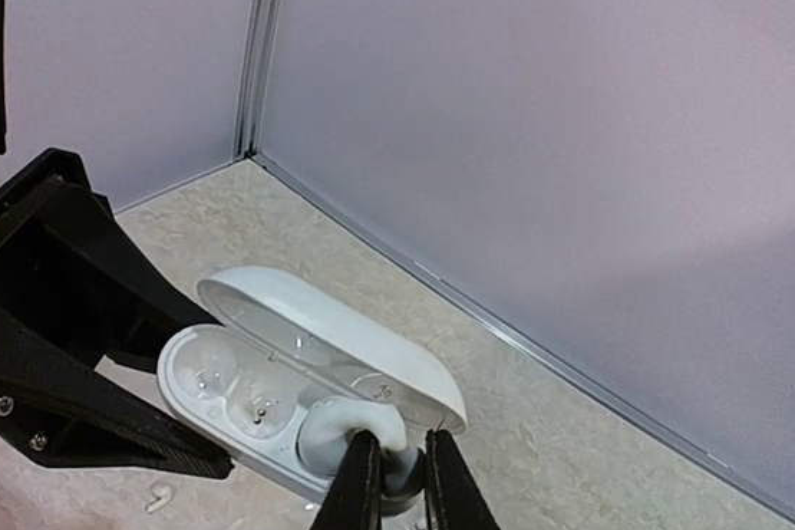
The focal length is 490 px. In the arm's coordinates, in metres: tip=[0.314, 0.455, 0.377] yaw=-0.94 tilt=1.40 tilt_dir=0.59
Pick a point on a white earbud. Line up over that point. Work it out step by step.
White earbud: pixel (350, 425)
Going straight down, the gripper lands at: (401, 451)
Gap right in the picture ≈ -0.012 m
Gap up in the picture ≈ 0.001 m
Picture right, in the arm's axes = (cos(yaw), sin(yaw)) = (cos(-0.94), sin(-0.94)) = (0.590, -0.808)
Picture up, in the arm's axes = (-sin(yaw), cos(yaw)) = (0.808, 0.590)
Move = gap right × picture right + gap up × picture up = -0.012 × (0.590, -0.808) + 0.001 × (0.808, 0.590) = (-0.006, 0.010) m
New position = tip + move = (0.314, 0.455) + (-0.006, 0.010) = (0.308, 0.465) m
Length of the move = √((-0.006)² + 0.010²) = 0.012 m
Lined up to begin with (within 0.02 m)? 0.012 < 0.02, so yes
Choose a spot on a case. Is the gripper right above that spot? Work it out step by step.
Case: pixel (243, 388)
Going straight down, the gripper lands at: (401, 451)
Gap right in the picture ≈ -0.034 m
Gap up in the picture ≈ 0.009 m
Picture right, in the arm's axes = (cos(yaw), sin(yaw)) = (cos(-0.94), sin(-0.94)) = (0.590, -0.808)
Picture up, in the arm's axes = (-sin(yaw), cos(yaw)) = (0.808, 0.590)
Move = gap right × picture right + gap up × picture up = -0.034 × (0.590, -0.808) + 0.009 × (0.808, 0.590) = (-0.013, 0.033) m
New position = tip + move = (0.314, 0.455) + (-0.013, 0.033) = (0.301, 0.488) m
Length of the move = √((-0.013)² + 0.033²) = 0.035 m
Lined up (within 0.02 m)? 0.035 ≥ 0.02, so no
